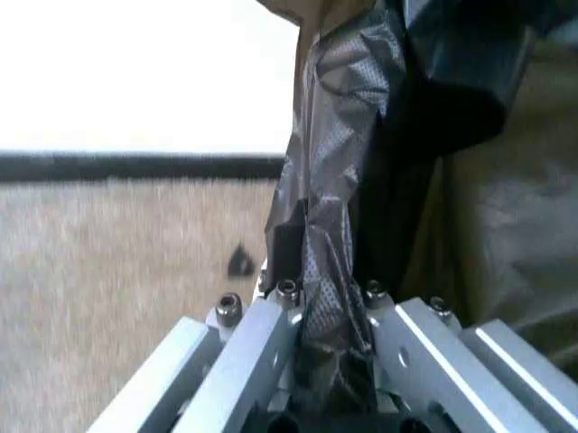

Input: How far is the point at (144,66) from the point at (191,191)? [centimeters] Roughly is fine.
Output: 19
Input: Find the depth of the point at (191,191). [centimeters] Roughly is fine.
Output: 55
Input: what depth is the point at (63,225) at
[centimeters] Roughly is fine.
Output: 48
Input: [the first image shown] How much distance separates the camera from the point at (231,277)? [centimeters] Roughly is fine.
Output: 50
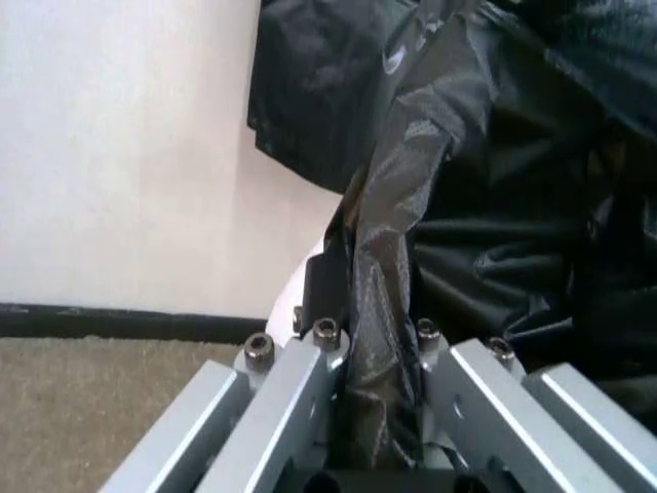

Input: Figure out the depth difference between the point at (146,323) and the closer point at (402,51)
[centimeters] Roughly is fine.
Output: 26
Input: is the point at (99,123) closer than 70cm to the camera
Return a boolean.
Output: true
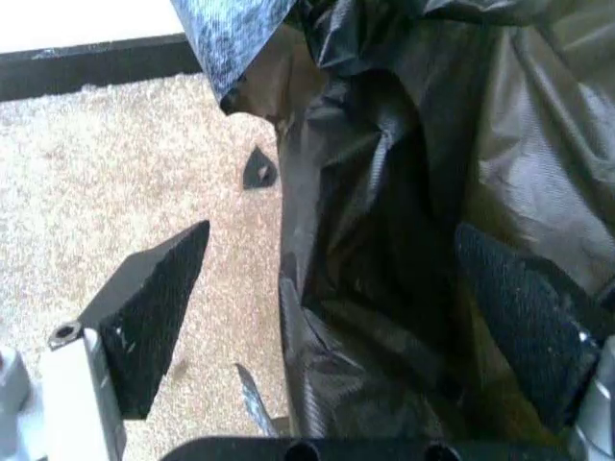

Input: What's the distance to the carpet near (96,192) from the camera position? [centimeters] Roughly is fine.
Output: 39
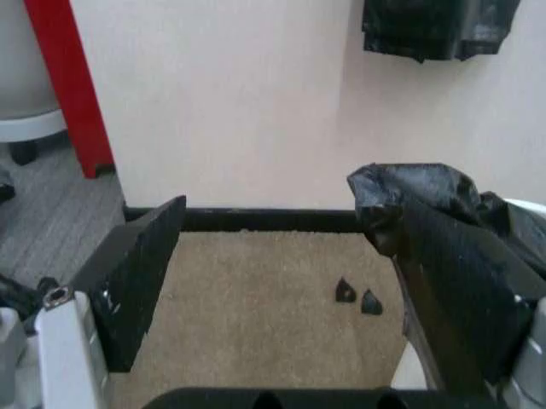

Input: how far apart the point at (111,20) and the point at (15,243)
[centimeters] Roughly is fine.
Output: 46
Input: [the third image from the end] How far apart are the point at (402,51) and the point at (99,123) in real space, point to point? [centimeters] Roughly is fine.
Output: 34
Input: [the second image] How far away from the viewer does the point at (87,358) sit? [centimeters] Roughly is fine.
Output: 52
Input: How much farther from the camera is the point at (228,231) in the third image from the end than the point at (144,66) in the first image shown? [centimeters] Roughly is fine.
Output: 10
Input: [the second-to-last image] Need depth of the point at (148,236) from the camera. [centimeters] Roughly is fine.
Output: 38
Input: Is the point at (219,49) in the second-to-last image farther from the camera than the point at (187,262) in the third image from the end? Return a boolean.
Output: false
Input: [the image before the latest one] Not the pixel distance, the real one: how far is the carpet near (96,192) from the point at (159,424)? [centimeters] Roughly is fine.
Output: 23
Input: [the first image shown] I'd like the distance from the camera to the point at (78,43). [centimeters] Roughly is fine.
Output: 37
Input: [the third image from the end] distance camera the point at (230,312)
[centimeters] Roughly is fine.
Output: 59
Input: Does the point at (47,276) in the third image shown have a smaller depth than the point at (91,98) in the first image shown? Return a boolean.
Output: true
